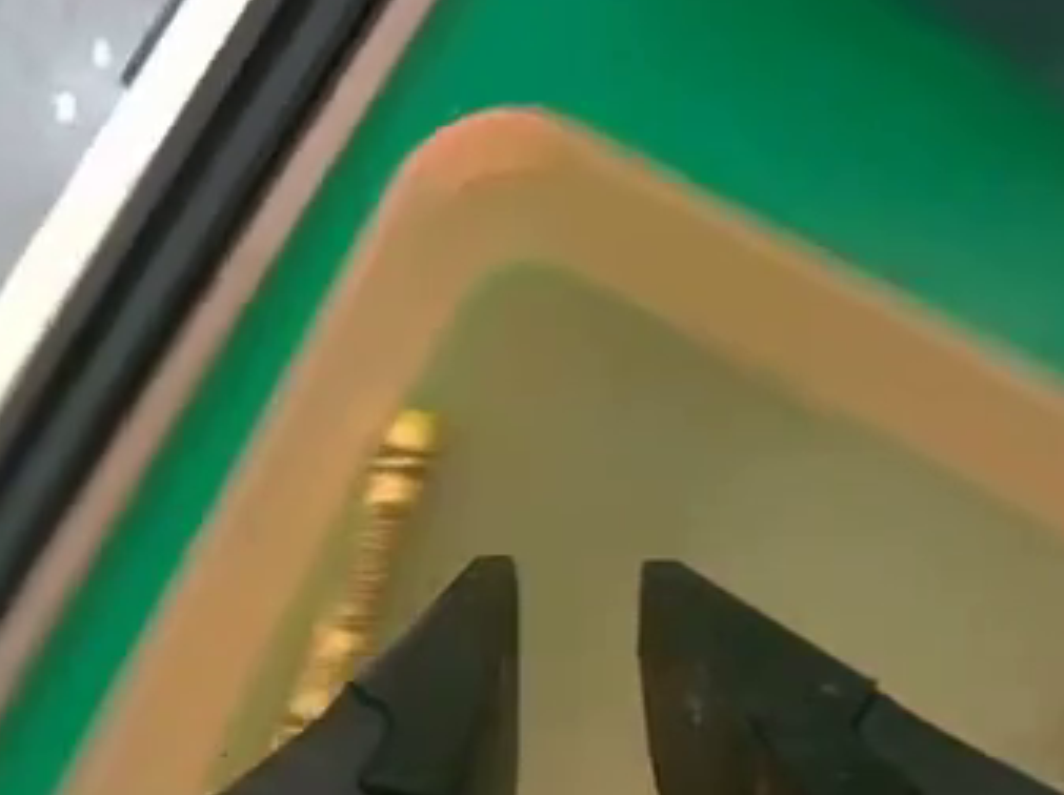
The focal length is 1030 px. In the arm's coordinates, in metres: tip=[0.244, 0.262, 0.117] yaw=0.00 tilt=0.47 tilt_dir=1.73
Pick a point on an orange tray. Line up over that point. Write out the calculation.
Orange tray: at (828, 294)
Where the gripper would land: (580, 571)
Error right in the picture ≈ 0.043 m
Error up in the picture ≈ 0.049 m
Picture right, in the arm's axes = (cos(yaw), sin(yaw)) = (cos(0.00), sin(0.00)) = (1.000, 0.000)
Picture up, in the arm's axes = (-sin(yaw), cos(yaw)) = (0.000, 1.000)
Move = error right × picture right + error up × picture up = 0.043 × (1.000, 0.000) + 0.049 × (0.000, 1.000) = (0.043, 0.049) m
New position = tip + move = (0.244, 0.262) + (0.043, 0.049) = (0.287, 0.311) m
Length of the move = √(0.043² + 0.049²) = 0.065 m
Lined up before moving (within 0.02 m)? 0.065 ≥ 0.02, so no
